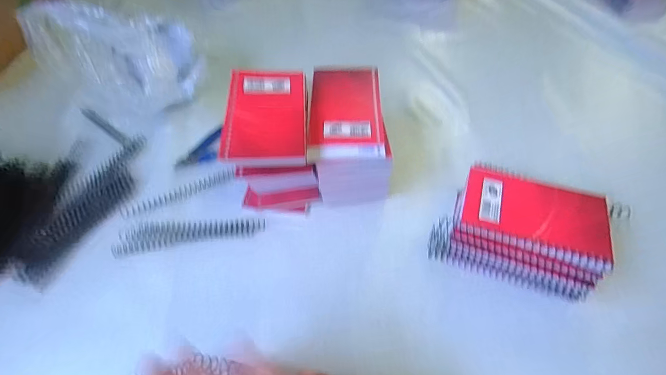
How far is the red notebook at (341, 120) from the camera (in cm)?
38.5
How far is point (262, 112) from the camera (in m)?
0.35
